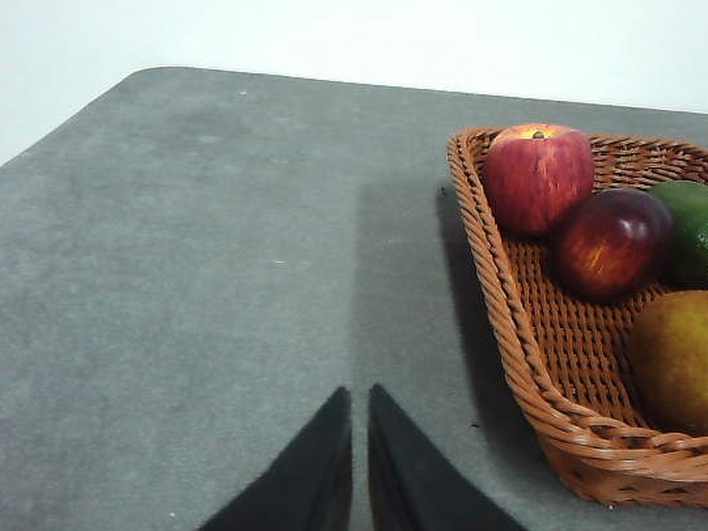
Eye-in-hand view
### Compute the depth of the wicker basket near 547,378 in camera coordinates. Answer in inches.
8.3

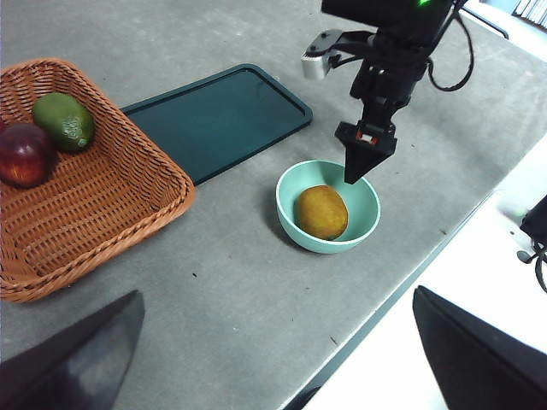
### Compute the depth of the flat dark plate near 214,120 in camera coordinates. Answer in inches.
21.9

